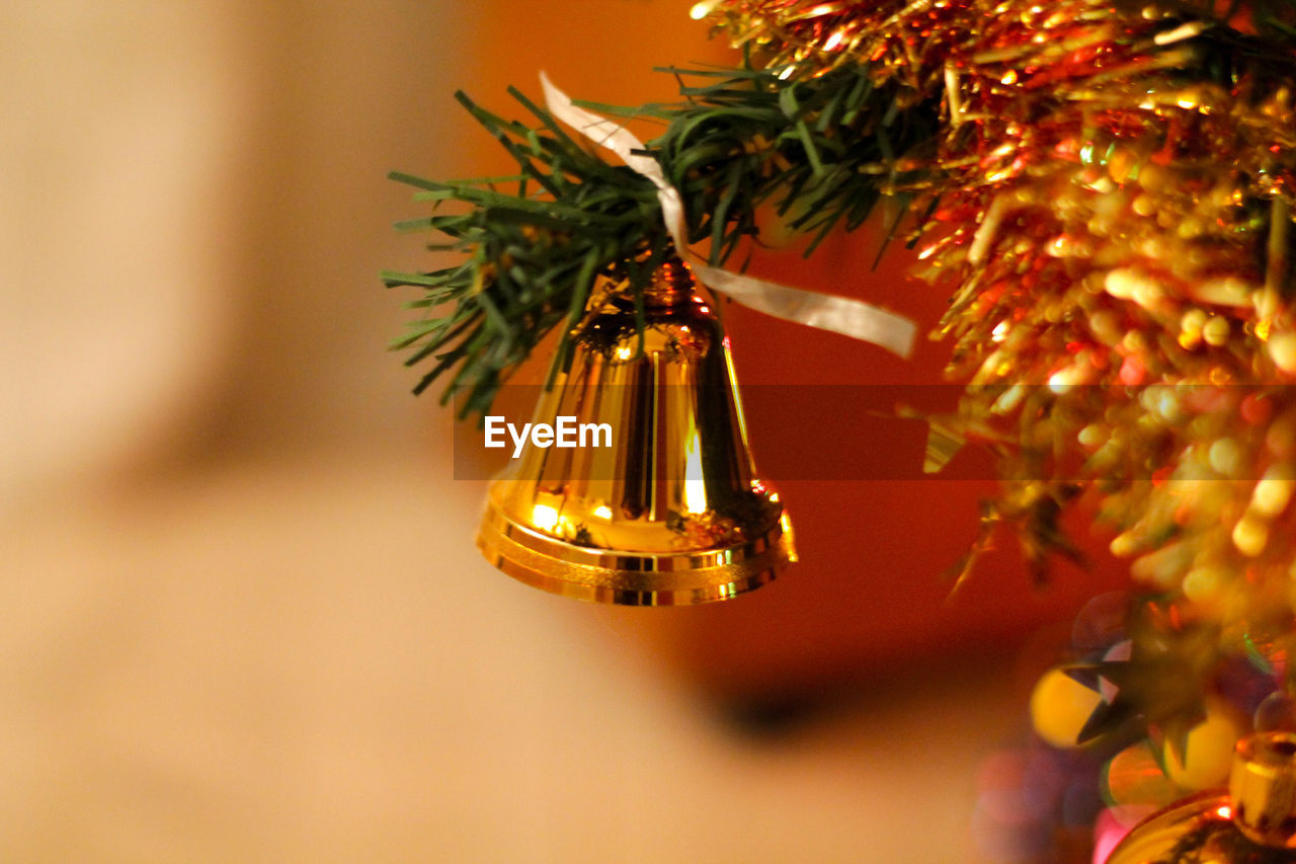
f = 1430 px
Measured from the camera, the gold bell ornament at (640, 465) is 201 mm away.
At full length, the bell rim measures close to 43 mm.
To fit around the gold bell ornament at (640, 465), the fingers should spread 37 mm.
Between the ribbon loop and the bell rim, the object deeper in the scene is the bell rim.
